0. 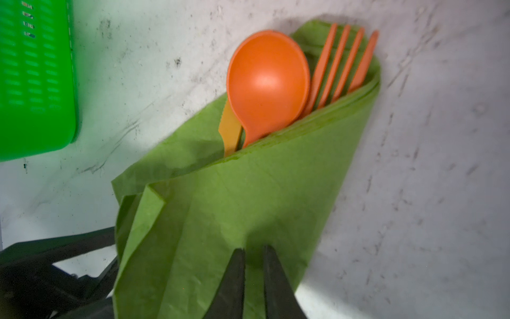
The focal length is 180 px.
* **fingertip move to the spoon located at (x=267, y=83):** 0.9 cm right / 7.8 cm up / 2.8 cm forward
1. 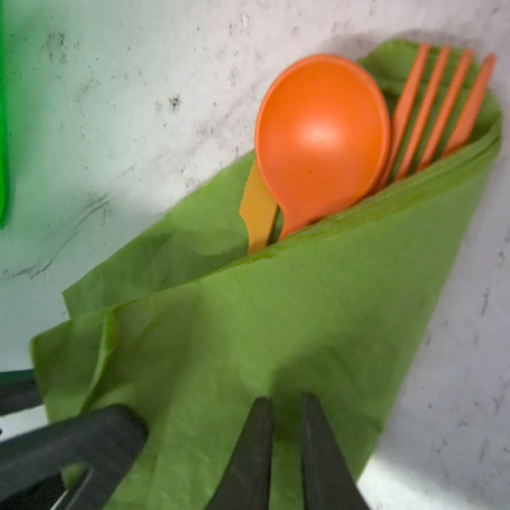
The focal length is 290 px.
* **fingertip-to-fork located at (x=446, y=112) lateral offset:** 4.5 cm right
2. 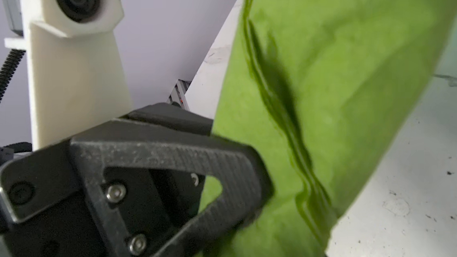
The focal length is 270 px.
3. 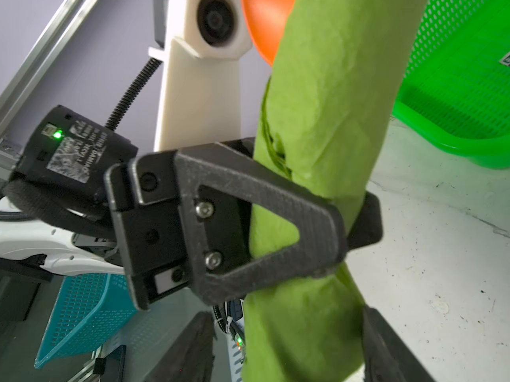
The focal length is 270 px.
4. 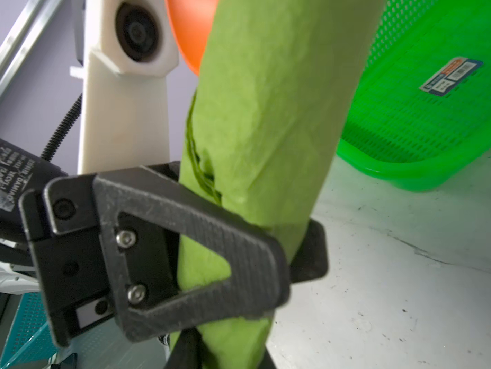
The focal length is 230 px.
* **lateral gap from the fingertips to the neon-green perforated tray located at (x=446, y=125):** 28.7 cm right
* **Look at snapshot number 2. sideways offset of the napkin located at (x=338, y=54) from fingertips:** 2.2 cm right
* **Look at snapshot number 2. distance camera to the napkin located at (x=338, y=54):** 5.7 cm
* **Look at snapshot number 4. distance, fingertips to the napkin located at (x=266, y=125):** 8.0 cm
